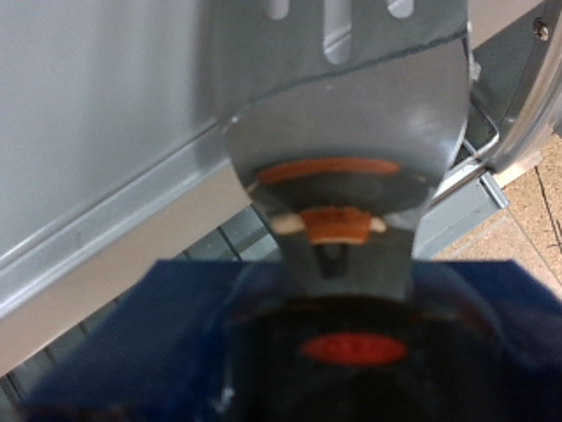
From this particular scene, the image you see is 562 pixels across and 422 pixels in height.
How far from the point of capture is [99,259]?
13.0 cm

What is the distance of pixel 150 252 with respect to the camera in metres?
0.138

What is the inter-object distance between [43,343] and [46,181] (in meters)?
0.045

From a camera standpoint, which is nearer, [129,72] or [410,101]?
[410,101]

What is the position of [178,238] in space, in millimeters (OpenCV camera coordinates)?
(-29, 7, 139)

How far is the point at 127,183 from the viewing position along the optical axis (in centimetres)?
12.7

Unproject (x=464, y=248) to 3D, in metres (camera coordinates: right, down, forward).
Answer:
(0.097, 0.022, 0.301)

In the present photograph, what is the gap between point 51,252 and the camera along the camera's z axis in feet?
0.416

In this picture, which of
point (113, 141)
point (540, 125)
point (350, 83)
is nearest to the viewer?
point (350, 83)

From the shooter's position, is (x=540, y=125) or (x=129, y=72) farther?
(x=540, y=125)

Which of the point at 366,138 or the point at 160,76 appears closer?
the point at 366,138

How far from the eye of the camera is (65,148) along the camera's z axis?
0.126 metres

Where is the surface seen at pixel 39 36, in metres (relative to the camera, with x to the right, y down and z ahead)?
(-0.060, -0.042, 0.130)

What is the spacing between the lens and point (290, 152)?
0.348 ft

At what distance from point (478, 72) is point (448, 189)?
7.6cm

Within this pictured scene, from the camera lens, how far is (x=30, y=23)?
5.16 inches

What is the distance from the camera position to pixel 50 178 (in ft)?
0.412

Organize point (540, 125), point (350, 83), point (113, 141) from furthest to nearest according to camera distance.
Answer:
point (540, 125) → point (113, 141) → point (350, 83)

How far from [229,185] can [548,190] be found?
301 millimetres

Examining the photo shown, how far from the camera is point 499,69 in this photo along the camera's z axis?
0.217 m

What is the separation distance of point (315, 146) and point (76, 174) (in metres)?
0.058

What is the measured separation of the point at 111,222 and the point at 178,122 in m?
0.029
